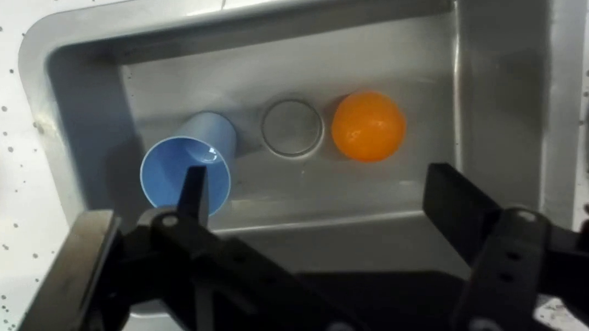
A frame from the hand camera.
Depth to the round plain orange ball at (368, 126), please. About 0.215 m.
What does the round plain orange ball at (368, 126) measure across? About 0.040 m.
